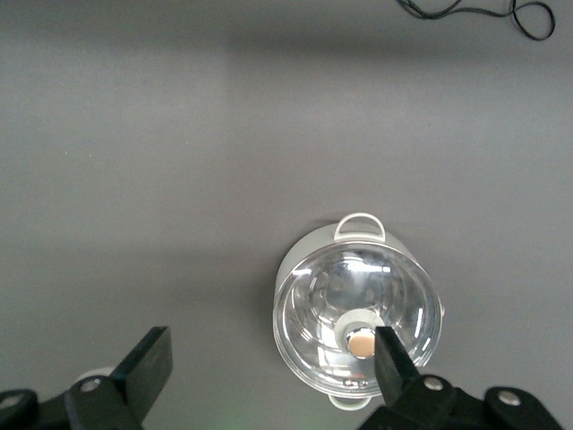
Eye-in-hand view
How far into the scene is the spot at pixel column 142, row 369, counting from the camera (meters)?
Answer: Looking through the camera, the spot at pixel column 142, row 369 is about 0.123 meters away.
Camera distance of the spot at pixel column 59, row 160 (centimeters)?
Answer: In camera coordinates, the spot at pixel column 59, row 160 has a depth of 59.5 centimeters.
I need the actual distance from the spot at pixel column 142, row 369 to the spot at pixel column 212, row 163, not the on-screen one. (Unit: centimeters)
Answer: The straight-line distance between the spot at pixel column 142, row 369 and the spot at pixel column 212, row 163 is 49.4 centimeters.
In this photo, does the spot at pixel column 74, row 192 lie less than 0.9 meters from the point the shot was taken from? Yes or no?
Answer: Yes.
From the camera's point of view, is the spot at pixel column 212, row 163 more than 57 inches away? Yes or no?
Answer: No.
